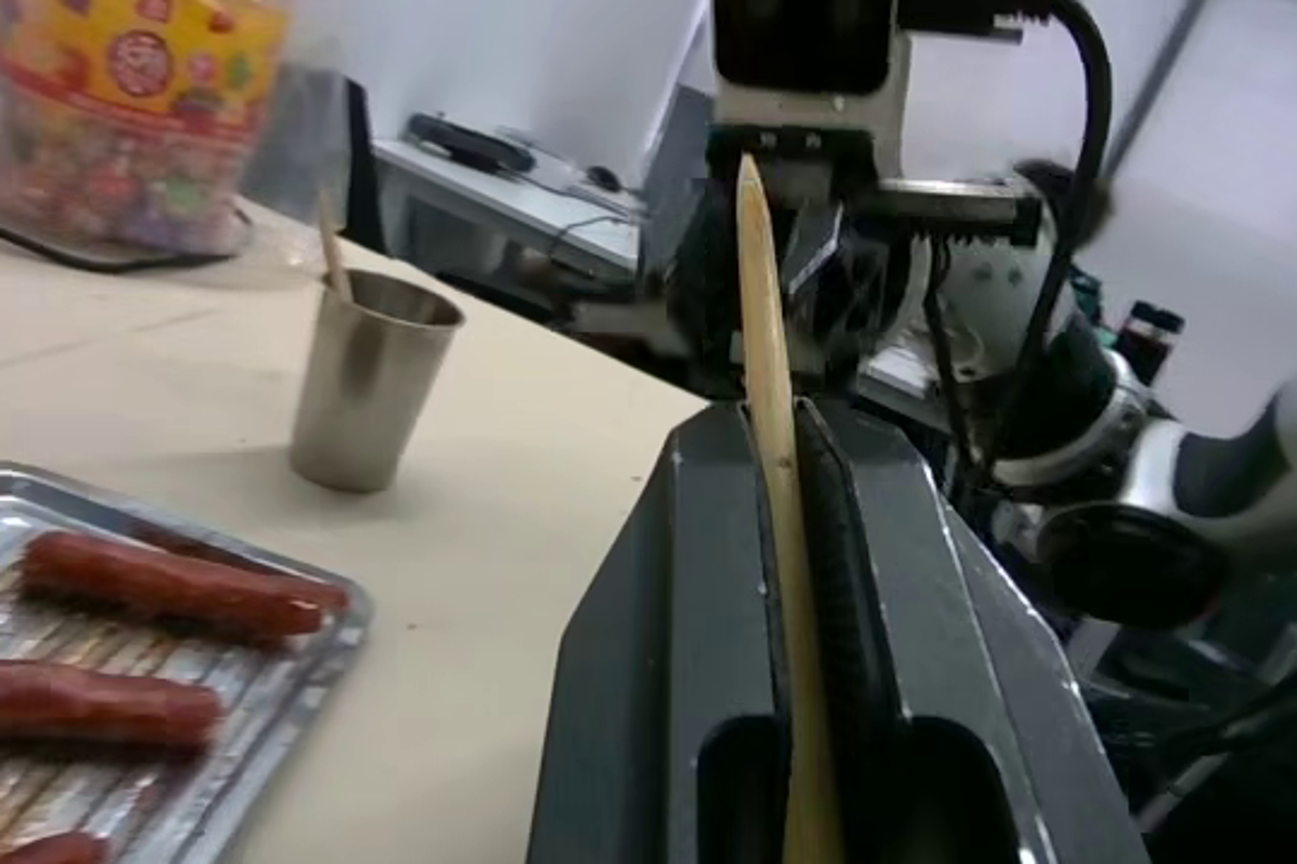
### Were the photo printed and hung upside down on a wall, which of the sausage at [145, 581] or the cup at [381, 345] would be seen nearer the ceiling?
The sausage

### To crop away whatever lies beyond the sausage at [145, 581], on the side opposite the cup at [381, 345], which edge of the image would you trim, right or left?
Left

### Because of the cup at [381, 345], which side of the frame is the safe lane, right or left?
Right

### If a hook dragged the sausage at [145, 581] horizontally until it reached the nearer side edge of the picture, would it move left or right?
Left

